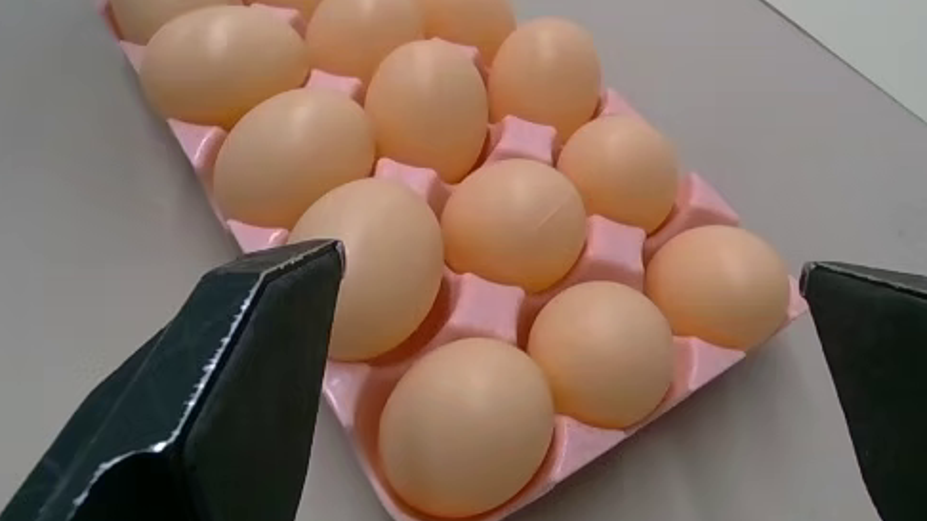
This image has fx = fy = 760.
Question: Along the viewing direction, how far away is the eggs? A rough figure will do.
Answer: 9 inches

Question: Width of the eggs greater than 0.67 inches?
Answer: yes

